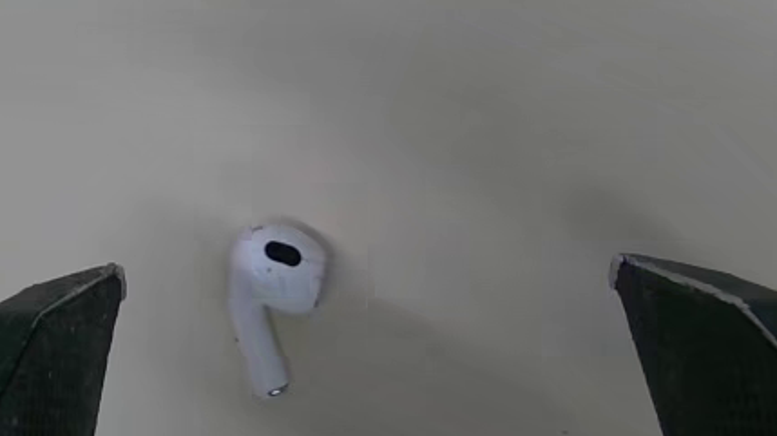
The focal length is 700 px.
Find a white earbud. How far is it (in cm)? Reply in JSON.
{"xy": [276, 261], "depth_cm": 12.6}
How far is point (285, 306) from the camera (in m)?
0.124
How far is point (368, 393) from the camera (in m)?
0.123
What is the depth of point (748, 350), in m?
0.071
